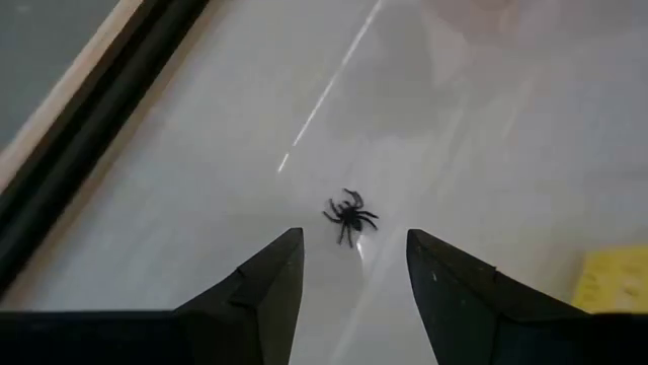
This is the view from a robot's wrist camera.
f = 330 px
- What is the distance that the fingertips are from the black spider? [mm]
- ~92 mm.
